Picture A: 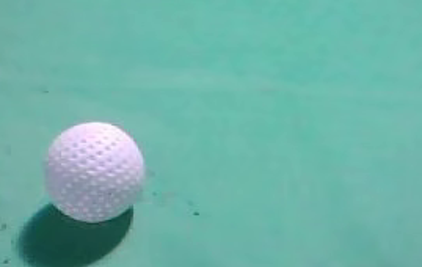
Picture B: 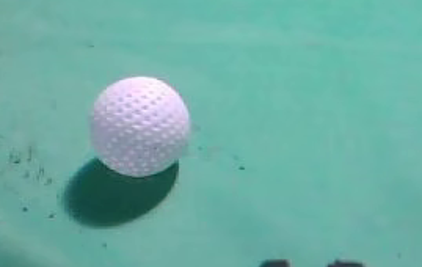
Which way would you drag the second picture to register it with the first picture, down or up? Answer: Down.
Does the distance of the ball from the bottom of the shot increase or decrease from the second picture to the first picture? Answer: Decrease.
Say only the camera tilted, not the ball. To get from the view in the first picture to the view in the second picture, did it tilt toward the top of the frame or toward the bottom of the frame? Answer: Toward the bottom of the frame.
